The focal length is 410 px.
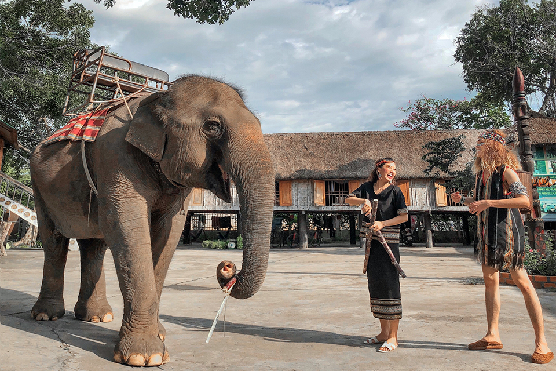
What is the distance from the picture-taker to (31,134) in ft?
58.9

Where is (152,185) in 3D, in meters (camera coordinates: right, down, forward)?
(-0.98, 0.00, 3.21)

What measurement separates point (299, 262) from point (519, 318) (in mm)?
8844

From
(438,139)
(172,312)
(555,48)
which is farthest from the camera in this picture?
(438,139)

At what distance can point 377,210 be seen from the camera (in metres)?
3.61

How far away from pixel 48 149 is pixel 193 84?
1865 millimetres

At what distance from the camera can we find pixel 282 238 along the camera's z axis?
994 inches

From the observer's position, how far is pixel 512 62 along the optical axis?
1753cm

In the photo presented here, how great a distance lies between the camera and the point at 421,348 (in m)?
3.26

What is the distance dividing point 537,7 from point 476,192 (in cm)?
1865

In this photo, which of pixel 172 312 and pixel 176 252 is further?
pixel 176 252

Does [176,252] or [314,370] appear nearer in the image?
[314,370]

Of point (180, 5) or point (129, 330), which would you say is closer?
point (129, 330)

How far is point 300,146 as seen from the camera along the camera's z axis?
76.1ft

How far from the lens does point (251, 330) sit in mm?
3951

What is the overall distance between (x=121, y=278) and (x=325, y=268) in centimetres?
820

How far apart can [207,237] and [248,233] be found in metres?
24.9

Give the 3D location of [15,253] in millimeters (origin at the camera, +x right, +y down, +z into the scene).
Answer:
(-8939, 2301, 14016)

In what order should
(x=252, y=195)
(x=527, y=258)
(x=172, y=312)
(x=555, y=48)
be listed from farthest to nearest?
(x=555, y=48)
(x=527, y=258)
(x=172, y=312)
(x=252, y=195)

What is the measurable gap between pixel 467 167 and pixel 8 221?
57.9ft

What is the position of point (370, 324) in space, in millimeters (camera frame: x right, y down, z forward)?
(922, 1384, 4102)

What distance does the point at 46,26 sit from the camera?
13.9 metres

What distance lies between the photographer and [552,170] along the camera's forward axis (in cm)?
1673
